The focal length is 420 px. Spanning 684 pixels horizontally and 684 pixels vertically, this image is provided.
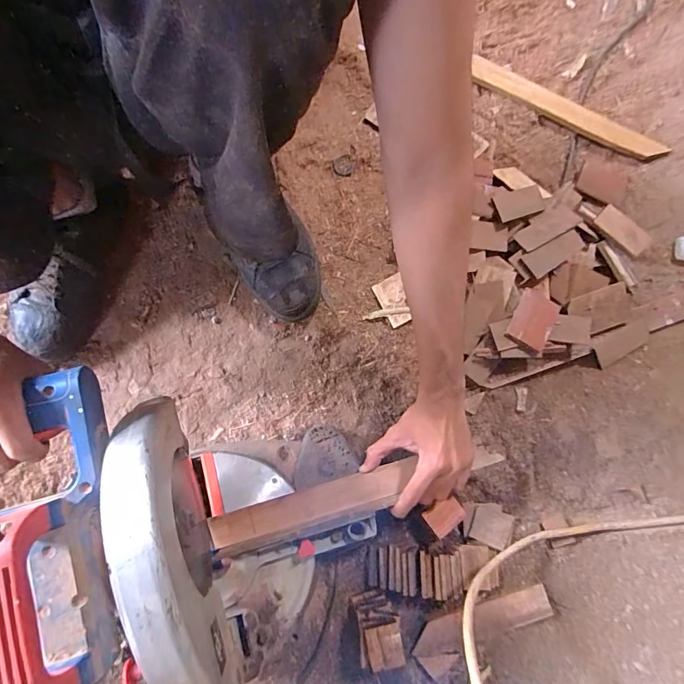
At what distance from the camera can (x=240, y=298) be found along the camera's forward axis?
58.9 centimetres

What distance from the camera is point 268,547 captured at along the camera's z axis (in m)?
0.45

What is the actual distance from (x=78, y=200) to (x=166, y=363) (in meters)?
0.22

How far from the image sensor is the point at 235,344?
22.69 inches

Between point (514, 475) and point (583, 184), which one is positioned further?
point (583, 184)

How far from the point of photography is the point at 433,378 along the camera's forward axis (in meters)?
0.47

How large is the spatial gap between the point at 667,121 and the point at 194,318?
77.0 centimetres

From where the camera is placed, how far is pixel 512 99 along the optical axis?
671 mm

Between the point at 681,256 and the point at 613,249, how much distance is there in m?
0.12

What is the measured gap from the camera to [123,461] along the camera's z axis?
1.017 feet

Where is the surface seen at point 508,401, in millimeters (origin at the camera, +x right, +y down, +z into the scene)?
(220, 80, 573)

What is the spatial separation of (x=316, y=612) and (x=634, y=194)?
73.4cm

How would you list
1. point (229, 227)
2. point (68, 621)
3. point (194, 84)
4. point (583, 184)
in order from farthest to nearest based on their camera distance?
point (583, 184)
point (229, 227)
point (68, 621)
point (194, 84)

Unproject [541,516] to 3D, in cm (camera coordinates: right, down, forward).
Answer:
(24.8, 21.9, 53.5)

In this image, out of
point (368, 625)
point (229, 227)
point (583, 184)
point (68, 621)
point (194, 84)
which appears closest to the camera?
point (194, 84)

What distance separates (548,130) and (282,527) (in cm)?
68.2

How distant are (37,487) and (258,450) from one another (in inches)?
10.96

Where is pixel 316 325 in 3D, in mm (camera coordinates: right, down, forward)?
(-37, -22, 584)

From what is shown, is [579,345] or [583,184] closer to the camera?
[579,345]

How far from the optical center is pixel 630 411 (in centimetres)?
56.4

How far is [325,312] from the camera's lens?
1.931ft

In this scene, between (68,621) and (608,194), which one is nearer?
(68,621)

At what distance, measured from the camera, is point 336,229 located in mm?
616
